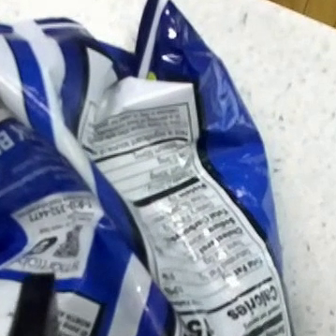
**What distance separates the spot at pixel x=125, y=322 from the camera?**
7.0in.

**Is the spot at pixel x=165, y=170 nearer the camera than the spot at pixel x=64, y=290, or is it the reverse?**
The spot at pixel x=64, y=290.

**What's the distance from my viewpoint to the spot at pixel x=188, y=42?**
8.1in.

